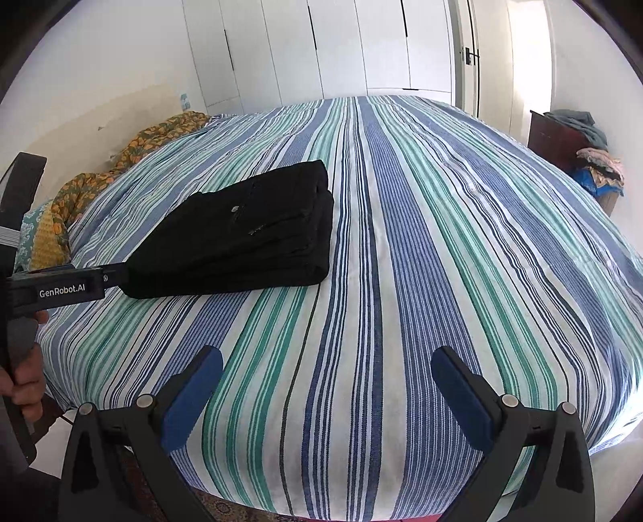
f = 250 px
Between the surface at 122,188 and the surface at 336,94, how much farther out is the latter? approximately 1.094 metres
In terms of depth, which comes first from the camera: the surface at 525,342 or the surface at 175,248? the surface at 525,342
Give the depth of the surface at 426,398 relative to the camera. approximately 0.142 metres
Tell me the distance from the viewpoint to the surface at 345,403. approximately 0.148 metres
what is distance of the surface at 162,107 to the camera approximately 1.029 metres
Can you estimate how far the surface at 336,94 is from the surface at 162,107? approximately 1.398 metres
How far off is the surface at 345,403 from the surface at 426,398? approximately 0.054 metres
